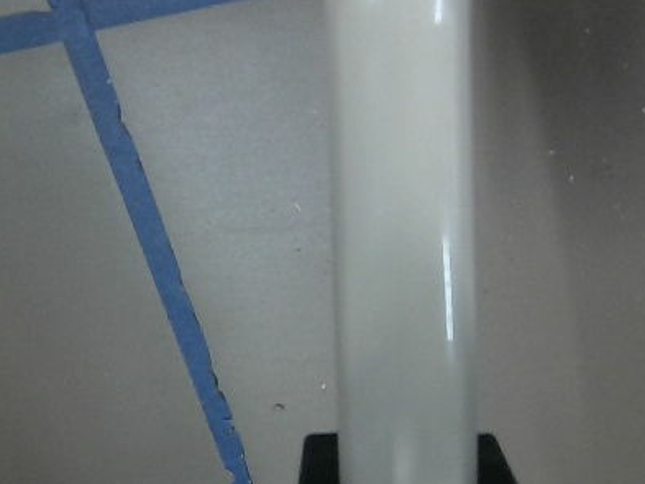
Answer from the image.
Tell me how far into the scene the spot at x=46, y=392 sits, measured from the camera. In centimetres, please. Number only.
28.2
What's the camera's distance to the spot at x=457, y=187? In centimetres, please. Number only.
11.5
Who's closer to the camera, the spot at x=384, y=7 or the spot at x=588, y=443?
spot at x=384, y=7
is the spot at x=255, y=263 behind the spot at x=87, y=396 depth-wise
nope
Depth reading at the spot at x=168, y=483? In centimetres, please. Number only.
29.8
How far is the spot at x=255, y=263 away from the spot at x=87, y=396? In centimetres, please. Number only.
8.8
